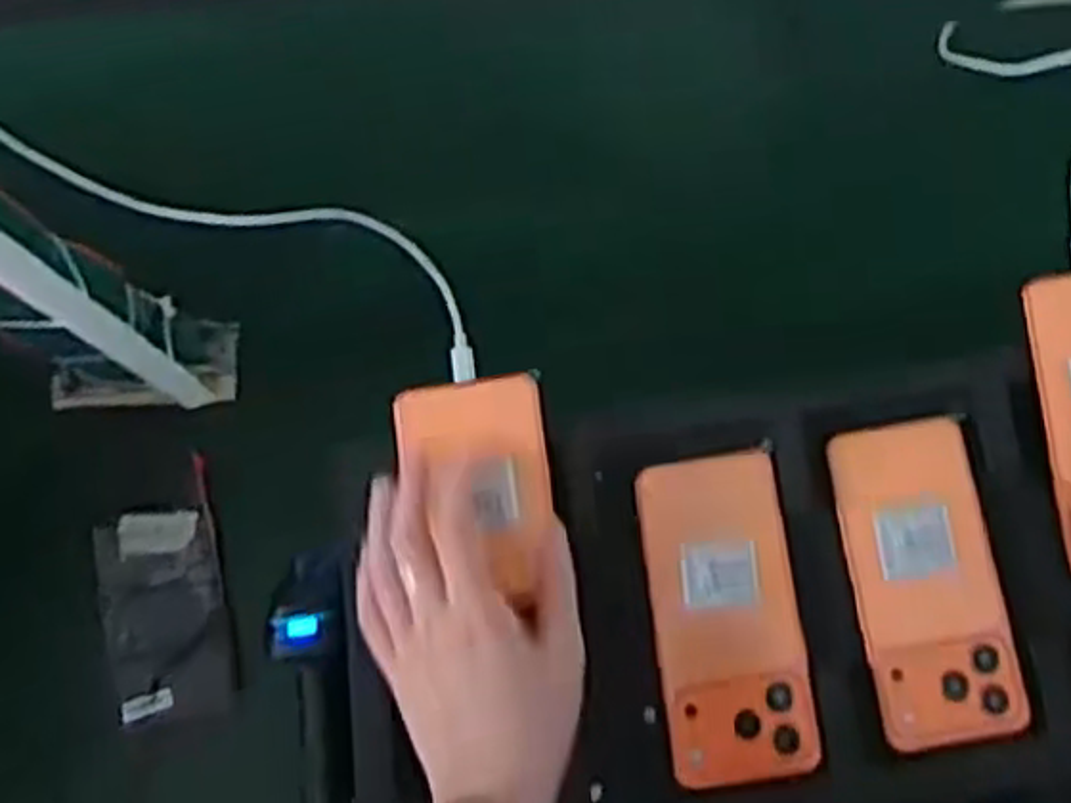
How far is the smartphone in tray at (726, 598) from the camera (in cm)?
62.5
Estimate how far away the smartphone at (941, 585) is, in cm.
63.2
